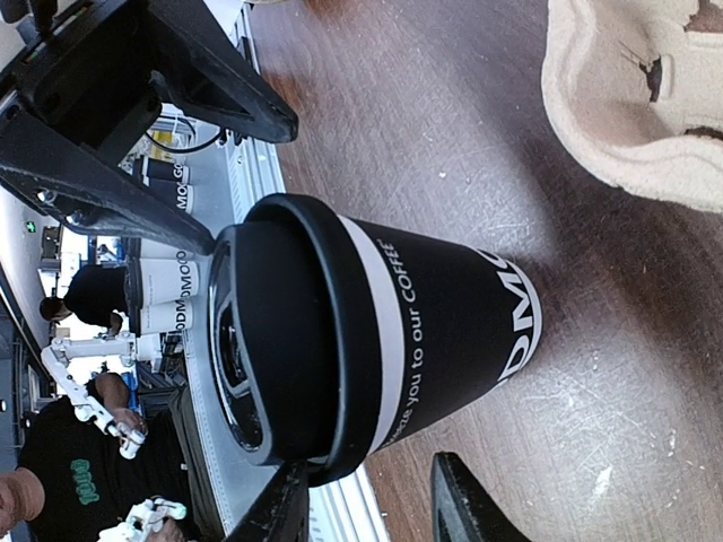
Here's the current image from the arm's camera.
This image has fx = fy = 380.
From the camera, how far is the surface at (186, 183)? Roughly is fine. Tell me briefly.
Answer:
Close to 0.69 m.
please estimate depth for the surface at (442, 66)
Roughly is fine. Tell me briefly.
Answer:
0.20 m from the camera.
How far back from the lens is the surface at (285, 233)? Roughly is fine. Tell me briefly.
Answer:
Looks like 0.09 m.
Which sits in front relative to the camera, the surface at (393, 320) or the surface at (506, 426)? Tell me briefly.
Answer:
The surface at (393, 320), I think.
Guess how far the surface at (301, 287) is from the lens. Roughly is fine. Answer in a sentence.
Answer:
I'd estimate 0.08 m.
Depth reading at the surface at (366, 255)? Roughly is fine. Tell me briefly.
Answer:
Maybe 0.09 m.
